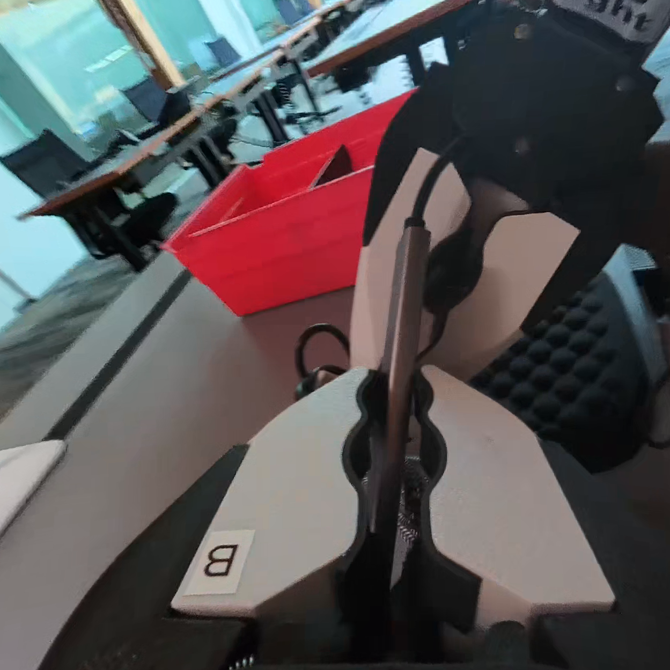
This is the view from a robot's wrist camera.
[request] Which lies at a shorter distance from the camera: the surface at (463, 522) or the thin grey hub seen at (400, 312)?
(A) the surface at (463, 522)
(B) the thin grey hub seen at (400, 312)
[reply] A
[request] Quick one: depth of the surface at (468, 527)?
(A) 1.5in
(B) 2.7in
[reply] B
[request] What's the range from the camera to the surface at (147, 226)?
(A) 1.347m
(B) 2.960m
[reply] B
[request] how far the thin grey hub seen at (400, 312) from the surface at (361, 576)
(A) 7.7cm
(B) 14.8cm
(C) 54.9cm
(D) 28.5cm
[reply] A
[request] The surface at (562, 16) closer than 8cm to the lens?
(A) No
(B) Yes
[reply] A
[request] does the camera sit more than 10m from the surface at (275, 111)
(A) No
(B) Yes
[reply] A
